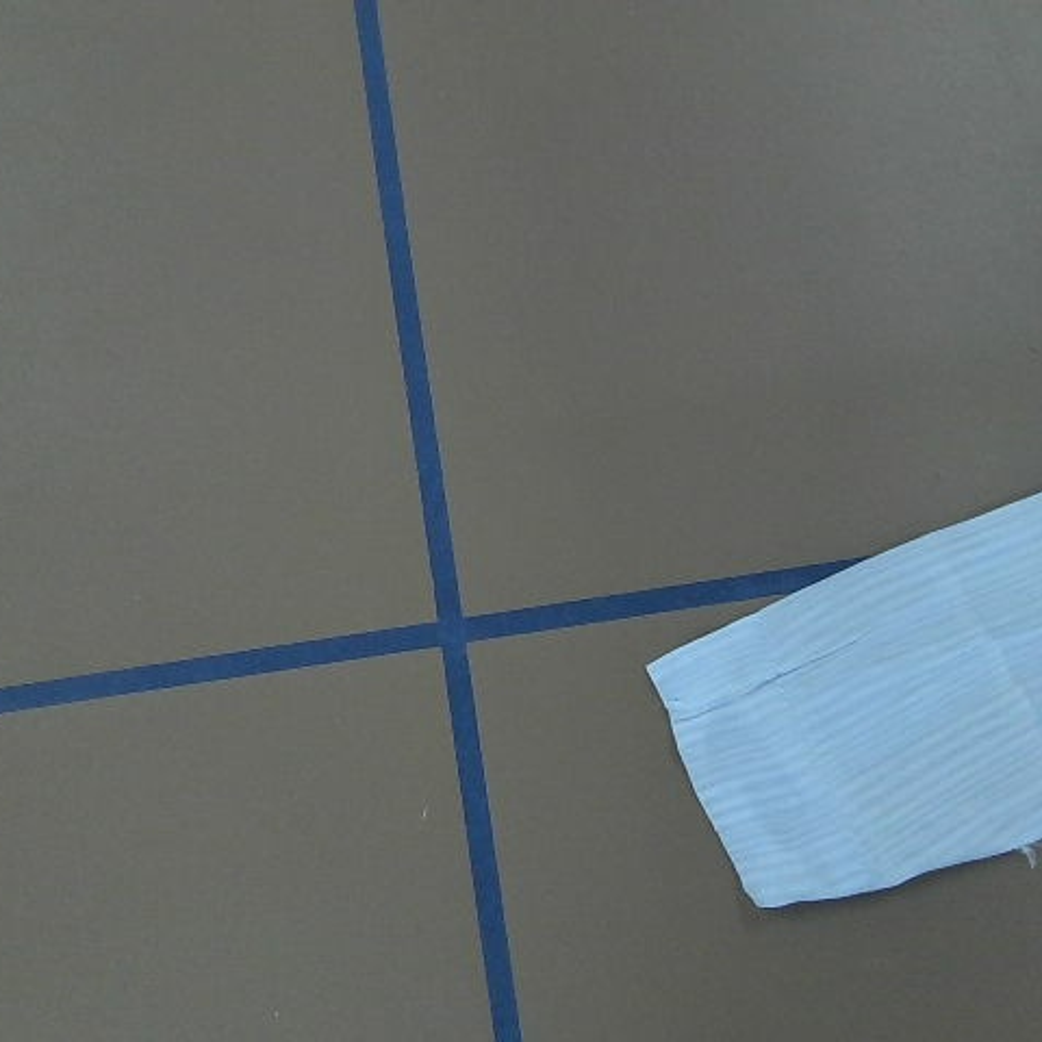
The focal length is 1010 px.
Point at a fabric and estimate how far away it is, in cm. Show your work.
Position in the image: (997, 684)
Opposite edges: (927, 536), (1036, 839)
Span in the image = sqrt((1036 - 927)**2 + (839 - 536)**2) = 322 px
Actual span ~ 12.1 cm
Distance = focal length * actual span / span in the image = 1010 * 12.1 / 322 = 38.0 cm
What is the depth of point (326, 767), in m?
0.39
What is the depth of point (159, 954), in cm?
37.6
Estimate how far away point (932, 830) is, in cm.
38.2
